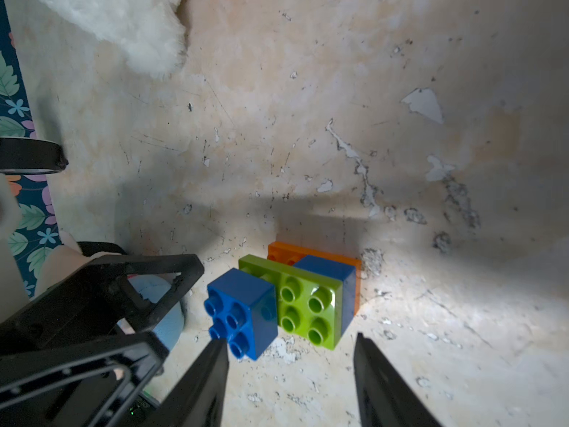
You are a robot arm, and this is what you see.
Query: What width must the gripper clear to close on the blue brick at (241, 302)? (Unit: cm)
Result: I'd say 3.5 centimetres.
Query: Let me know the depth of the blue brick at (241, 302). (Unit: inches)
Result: Depth: 4.6 inches.
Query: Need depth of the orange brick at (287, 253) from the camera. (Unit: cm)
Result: Looks like 16.2 centimetres.
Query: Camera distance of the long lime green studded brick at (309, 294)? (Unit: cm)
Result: The camera is 12.2 centimetres from the long lime green studded brick at (309, 294).
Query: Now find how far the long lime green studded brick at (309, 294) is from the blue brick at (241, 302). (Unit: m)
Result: It comes to 0.033 metres.
